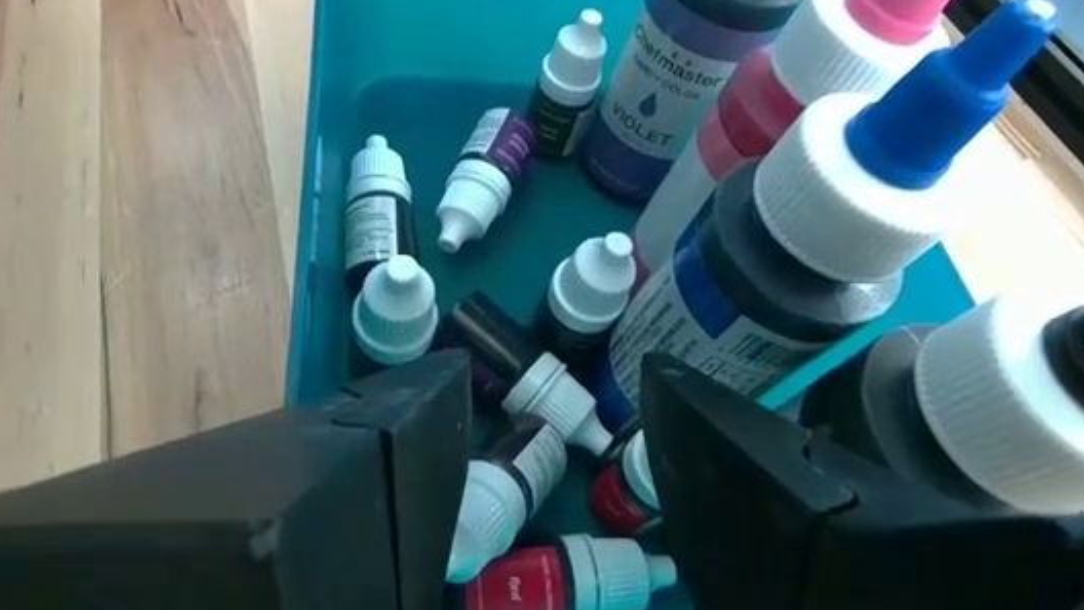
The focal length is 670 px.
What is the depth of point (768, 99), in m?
0.124
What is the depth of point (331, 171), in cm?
18.3
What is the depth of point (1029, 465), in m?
0.080
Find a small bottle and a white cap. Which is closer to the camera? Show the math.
Small bottle: at (559, 111), depth ≈ 19.6 cm
White cap: at (1056, 461), depth ≈ 7.8 cm
Comparison: 7.8 < 19.6
Answer: white cap
